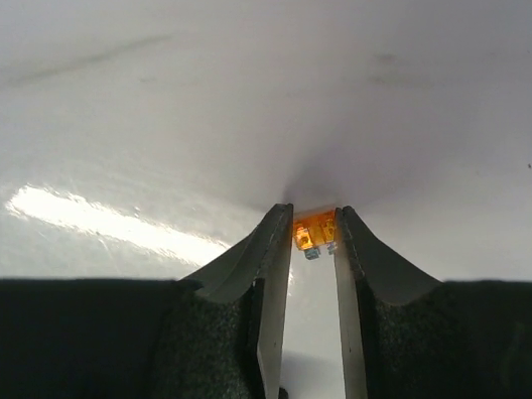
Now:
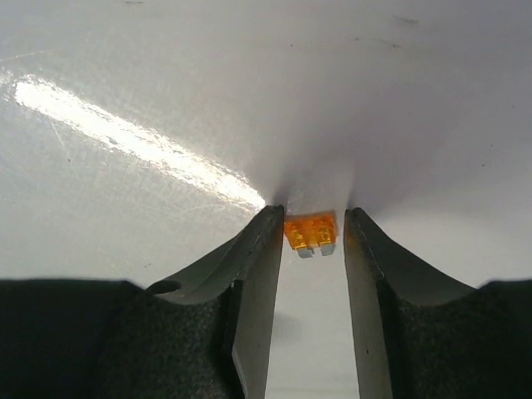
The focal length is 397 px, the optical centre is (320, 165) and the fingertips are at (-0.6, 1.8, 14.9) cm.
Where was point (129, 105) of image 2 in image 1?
[149, 169]
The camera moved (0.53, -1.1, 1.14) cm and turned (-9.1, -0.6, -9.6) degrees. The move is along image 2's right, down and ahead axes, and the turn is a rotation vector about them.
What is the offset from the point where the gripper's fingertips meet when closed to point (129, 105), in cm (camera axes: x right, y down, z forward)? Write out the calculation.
Match in image 1: (149, 169)
Lens distortion: small
Corrected for the turn = (149, 169) rotated by (9.1, 0.6, 9.6) degrees = (158, 77)
Shift in x = 158 - 129 = 29 px
Pixels from centre = 158 - 320 = -162 px
Depth = (focal length · move right - pixels from centre · move ahead) / shift = (397 · 0.53 - (-162) · 1.14) / 29 = (210.41 - (-184.68)) / 29 = 395.09 / 29 = 13.6 cm
Right of the camera = (x - centre x) · depth / focal length = (129 - 320) · 13.6 / 397 = -6.5 cm
Down from the camera = (y - centre y) · depth / focal length = (105 - 165) · 13.6 / 397 = -2.1 cm
Offset = (right, down, depth) - fingertips = (-6.5, -2.1, 13.6) - (-0.6, 1.8, 14.9) = (-5.9, -3.9, -1.3) cm
Between the fingers? no
